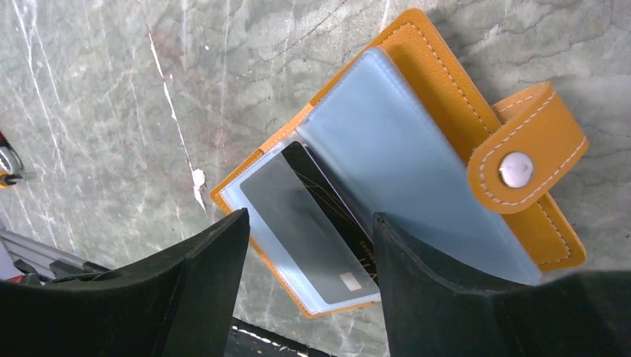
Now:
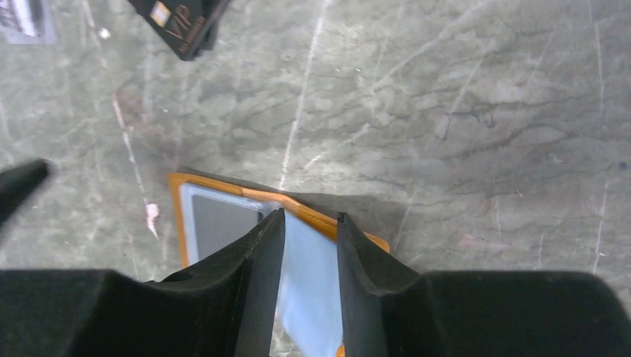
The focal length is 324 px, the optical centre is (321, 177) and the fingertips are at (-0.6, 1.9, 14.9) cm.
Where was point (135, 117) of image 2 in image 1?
[174, 62]
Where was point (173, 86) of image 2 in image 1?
[215, 12]
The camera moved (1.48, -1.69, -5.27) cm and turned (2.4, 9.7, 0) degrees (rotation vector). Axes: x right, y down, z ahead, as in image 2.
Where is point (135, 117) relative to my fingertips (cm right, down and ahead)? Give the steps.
In image 1: (174, 62)
Lens distortion: small
Without the rotation = (174, 62) rotated by (-2.4, -9.7, 0) degrees = (104, 67)
Disparity in y = 67 - 117 = -50 px
Pixels from centre = 67 - 177 = -110 px
Depth = (focal length * move down - pixels from centre * move ahead) / disparity = (324 * (-1.69) - (-110) * (-5.27)) / (-50) = (-547.56 - 579.7) / (-50) = -1127.26 / (-50) = 22.5 cm
Right of the camera = (x - centre x) * depth / focal length = (135 - 321) * 22.5 / 324 = -12.9 cm
Down from the camera = (y - centre y) * depth / focal length = (117 - 177) * 22.5 / 324 = -4.2 cm
Offset = (right, down, depth) - fingertips = (-12.9, -4.2, 22.5) - (-0.6, 1.9, 14.9) = (-12.3, -6.1, 7.6) cm
Between the fingers? no
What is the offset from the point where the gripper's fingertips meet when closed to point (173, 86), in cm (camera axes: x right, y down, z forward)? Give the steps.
In image 1: (215, 12)
Lens distortion: small
Without the rotation = (215, 12) rotated by (-2.4, -9.7, 0) degrees = (153, 17)
Disparity in y = 17 - 86 = -69 px
Pixels from centre = 17 - 177 = -160 px
Depth = (focal length * move down - pixels from centre * move ahead) / disparity = (324 * (-1.69) - (-160) * (-5.27)) / (-69) = (-547.56 - 843.2) / (-69) = -1390.76 / (-69) = 20.2 cm
Right of the camera = (x - centre x) * depth / focal length = (173 - 321) * 20.2 / 324 = -9.2 cm
Down from the camera = (y - centre y) * depth / focal length = (86 - 177) * 20.2 / 324 = -5.7 cm
Offset = (right, down, depth) - fingertips = (-9.2, -5.7, 20.2) - (-0.6, 1.9, 14.9) = (-8.6, -7.6, 5.3) cm
Between the fingers? no
